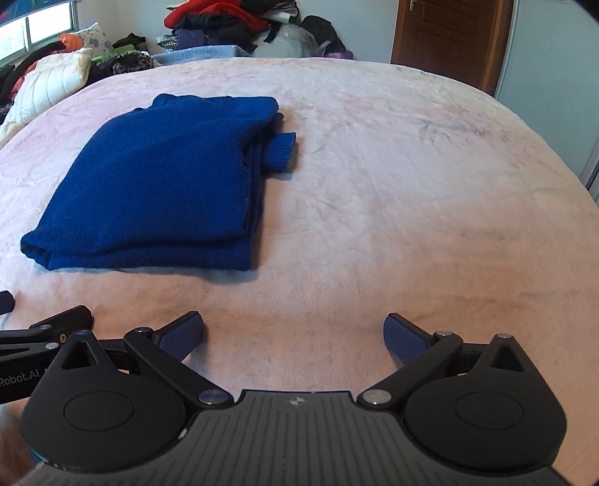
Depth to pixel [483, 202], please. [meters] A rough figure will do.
0.23 m.

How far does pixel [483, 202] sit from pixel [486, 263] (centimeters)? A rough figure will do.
Around 8 cm.

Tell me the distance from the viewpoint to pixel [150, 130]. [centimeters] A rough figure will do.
Somewhere near 23 cm.

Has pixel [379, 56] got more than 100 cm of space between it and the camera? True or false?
True

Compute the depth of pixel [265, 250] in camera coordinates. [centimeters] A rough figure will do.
Roughly 18 cm from the viewpoint.

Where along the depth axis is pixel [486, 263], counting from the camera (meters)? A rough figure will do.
About 0.18 m from the camera.

